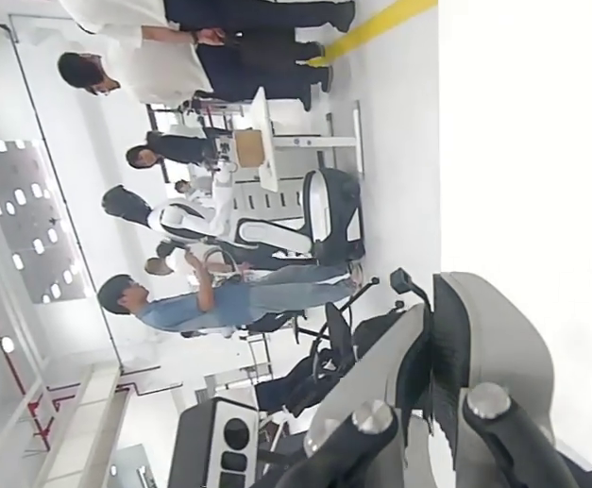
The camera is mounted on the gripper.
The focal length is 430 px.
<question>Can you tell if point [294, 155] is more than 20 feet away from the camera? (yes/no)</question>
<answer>no</answer>
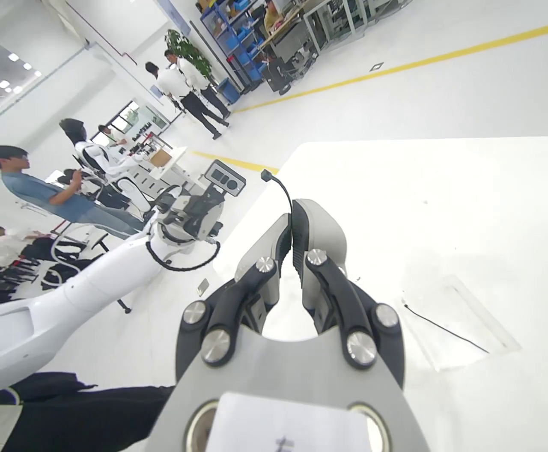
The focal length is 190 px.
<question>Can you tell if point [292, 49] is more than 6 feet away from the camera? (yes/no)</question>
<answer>yes</answer>
